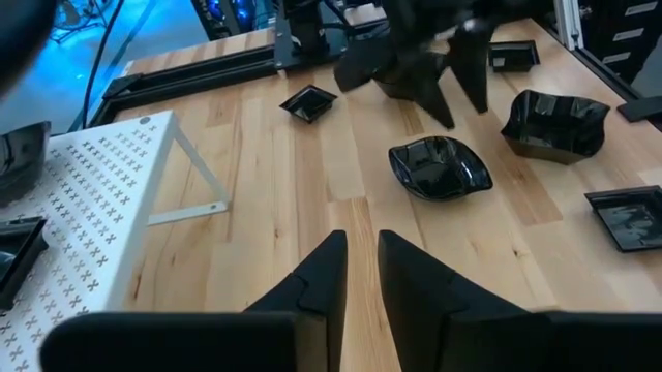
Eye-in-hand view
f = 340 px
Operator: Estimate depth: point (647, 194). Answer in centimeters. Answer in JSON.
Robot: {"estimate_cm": 29.9}
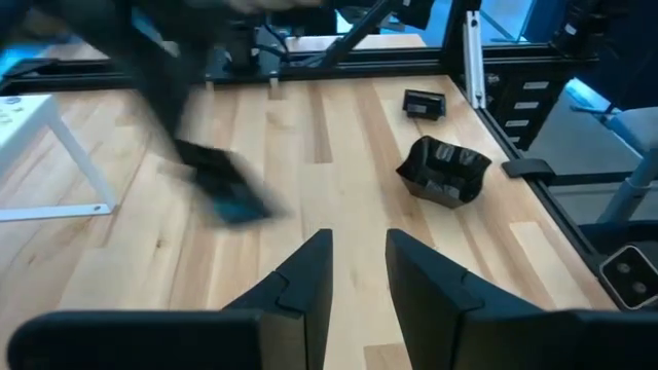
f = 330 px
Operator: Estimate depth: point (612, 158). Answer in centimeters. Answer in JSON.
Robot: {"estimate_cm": 168.0}
